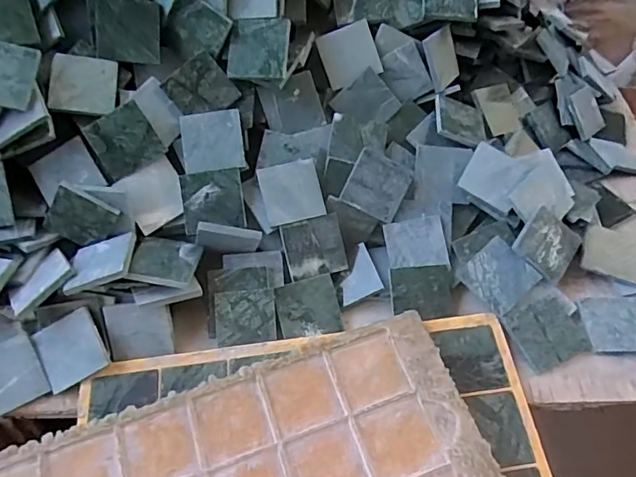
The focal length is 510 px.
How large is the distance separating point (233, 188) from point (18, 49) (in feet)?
0.61

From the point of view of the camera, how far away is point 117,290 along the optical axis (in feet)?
1.26

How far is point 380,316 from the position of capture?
418mm

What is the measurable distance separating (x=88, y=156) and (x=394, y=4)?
293 millimetres

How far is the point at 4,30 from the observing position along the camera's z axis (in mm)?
373

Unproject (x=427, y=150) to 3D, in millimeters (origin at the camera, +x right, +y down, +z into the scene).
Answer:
(93, -75, 434)

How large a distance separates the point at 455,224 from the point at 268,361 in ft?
0.65

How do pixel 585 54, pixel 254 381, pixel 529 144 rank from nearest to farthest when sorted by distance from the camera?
pixel 254 381, pixel 529 144, pixel 585 54

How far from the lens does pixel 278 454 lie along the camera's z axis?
0.35 m

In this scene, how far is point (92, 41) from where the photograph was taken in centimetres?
40.0

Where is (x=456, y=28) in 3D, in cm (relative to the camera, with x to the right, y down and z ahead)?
(13.0, -19.7, 47.7)

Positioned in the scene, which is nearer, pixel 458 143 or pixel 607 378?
pixel 607 378

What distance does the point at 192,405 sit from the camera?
1.199 ft

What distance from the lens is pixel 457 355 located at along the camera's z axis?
388 mm

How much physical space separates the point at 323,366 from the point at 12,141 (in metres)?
0.29

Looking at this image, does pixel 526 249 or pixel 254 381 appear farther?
pixel 526 249

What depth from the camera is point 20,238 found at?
0.38 meters

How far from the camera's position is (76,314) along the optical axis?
1.233 feet

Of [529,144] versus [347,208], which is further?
[529,144]

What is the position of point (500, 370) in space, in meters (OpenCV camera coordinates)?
(0.136, 0.098, 0.381)

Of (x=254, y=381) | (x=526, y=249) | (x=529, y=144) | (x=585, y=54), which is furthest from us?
(x=585, y=54)

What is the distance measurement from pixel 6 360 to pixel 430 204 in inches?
13.71

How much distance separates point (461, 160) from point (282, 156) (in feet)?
0.50
